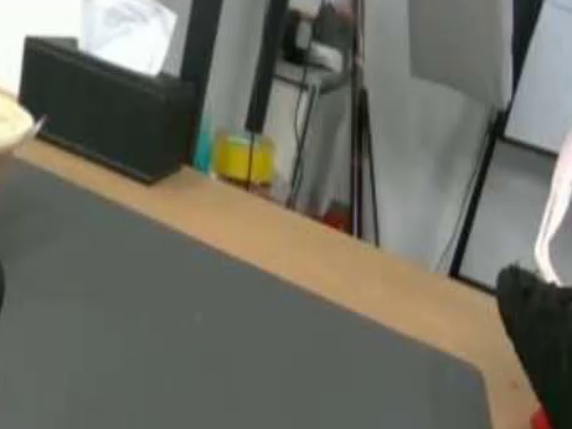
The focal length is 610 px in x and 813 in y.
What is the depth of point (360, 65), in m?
2.881
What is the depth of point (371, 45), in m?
3.037
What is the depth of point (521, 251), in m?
2.776
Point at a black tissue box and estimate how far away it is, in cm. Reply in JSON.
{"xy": [125, 119], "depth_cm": 76.9}
